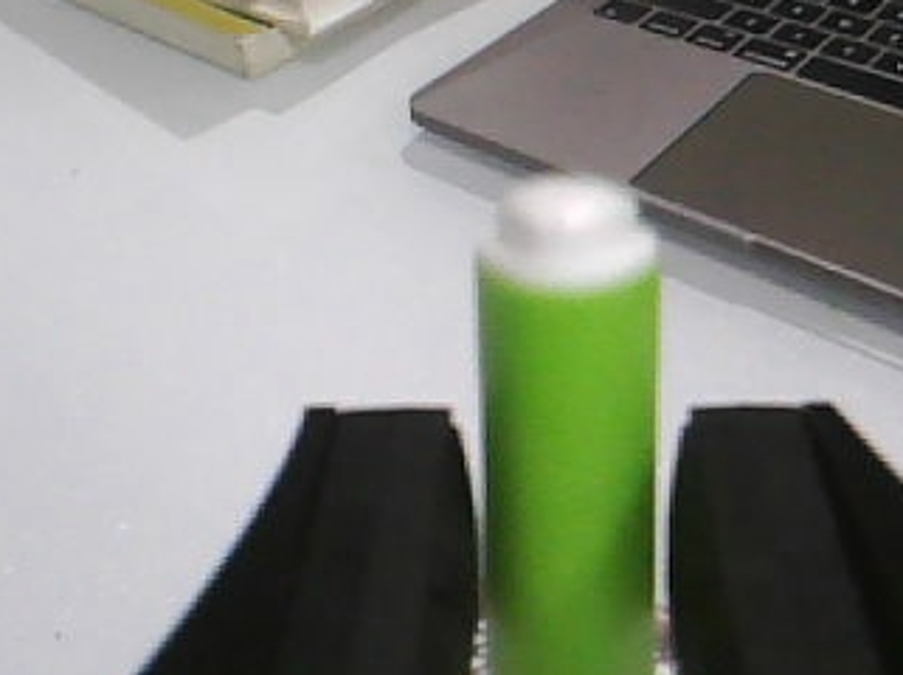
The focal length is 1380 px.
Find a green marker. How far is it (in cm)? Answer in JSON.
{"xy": [569, 282], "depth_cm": 10.5}
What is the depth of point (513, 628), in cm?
11.5
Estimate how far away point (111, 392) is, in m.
0.344
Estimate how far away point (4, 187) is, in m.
0.419
